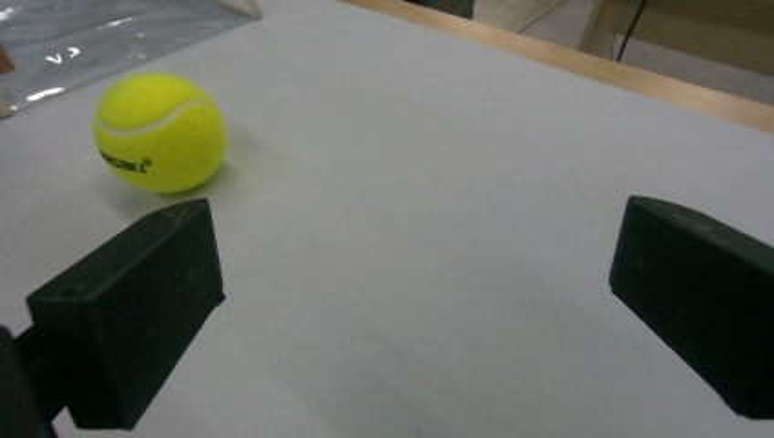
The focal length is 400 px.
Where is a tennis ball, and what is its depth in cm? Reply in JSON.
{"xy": [159, 123], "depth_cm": 19.7}
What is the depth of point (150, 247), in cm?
6.8
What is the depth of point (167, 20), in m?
0.412
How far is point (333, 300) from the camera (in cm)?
19.1
